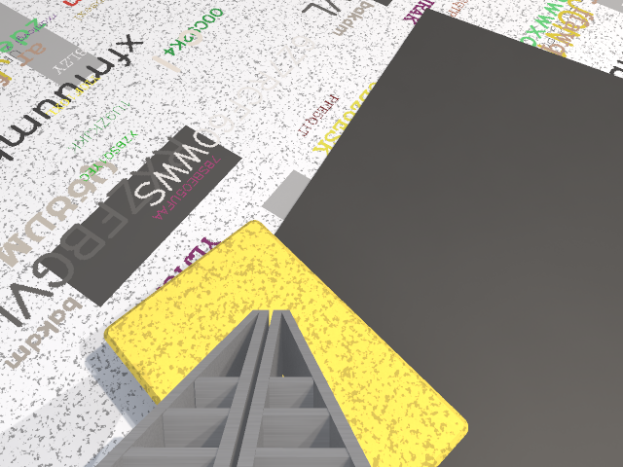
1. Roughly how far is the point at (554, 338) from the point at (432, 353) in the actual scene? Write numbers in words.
two inches
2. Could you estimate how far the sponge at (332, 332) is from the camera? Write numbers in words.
eight inches
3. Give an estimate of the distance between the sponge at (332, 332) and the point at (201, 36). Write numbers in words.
eight inches
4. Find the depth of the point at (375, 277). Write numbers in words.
ten inches
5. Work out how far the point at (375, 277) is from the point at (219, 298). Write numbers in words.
three inches
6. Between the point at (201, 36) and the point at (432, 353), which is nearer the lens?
the point at (432, 353)
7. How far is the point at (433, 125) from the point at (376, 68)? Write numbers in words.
two inches
